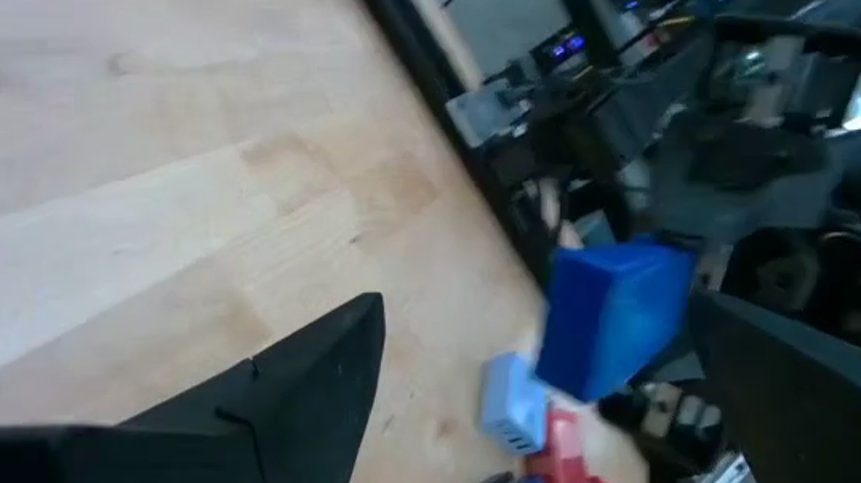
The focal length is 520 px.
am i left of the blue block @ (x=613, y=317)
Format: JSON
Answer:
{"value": true}
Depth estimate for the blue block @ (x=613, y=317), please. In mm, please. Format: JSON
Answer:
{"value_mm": 115}
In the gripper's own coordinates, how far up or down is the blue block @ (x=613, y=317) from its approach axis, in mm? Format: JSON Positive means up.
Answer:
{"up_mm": -5}
